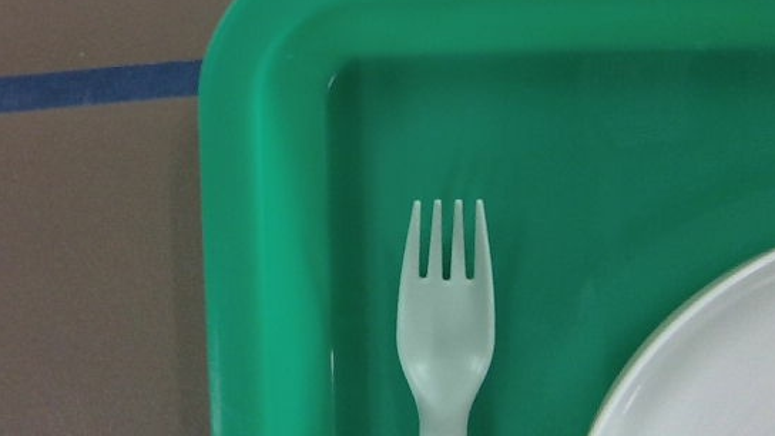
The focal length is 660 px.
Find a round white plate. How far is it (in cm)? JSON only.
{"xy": [744, 389], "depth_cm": 17.2}
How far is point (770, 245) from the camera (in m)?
0.179
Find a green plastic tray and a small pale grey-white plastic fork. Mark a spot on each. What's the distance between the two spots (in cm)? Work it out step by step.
Green plastic tray: pixel (643, 93), depth ≈ 17.6 cm
Small pale grey-white plastic fork: pixel (446, 314), depth ≈ 17.0 cm
Difference across the image ≈ 7.8 cm
Depth difference = 17.6 − 17.0 = 0.6 cm
Total distance = √(difference across the image² + depth difference²) = √(7.8² + 0.6²) = 7.8 cm
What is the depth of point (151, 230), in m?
0.186
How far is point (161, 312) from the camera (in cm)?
18.8
